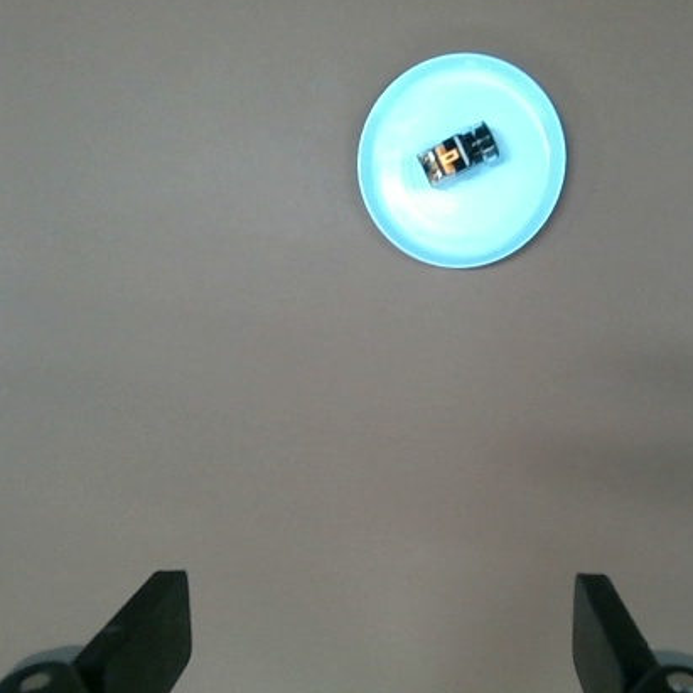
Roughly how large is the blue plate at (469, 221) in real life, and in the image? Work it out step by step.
Real size ≈ 18.5 cm
Edge pixels: (462, 54), (462, 267)
Size in pixels = 267 − 54 = 213 px
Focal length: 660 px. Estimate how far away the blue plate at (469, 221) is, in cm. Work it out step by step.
Distance = focal length × real size ÷ size in pixels = 660 × 18.5 ÷ 213 = 57.3 cm
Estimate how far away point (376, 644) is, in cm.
68.4
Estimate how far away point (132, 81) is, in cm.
62.5
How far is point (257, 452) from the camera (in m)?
0.667
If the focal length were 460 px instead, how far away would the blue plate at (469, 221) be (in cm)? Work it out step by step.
Distance = focal length × real size ÷ size in pixels = 460 × 18.5 ÷ 213 = 40.0 cm
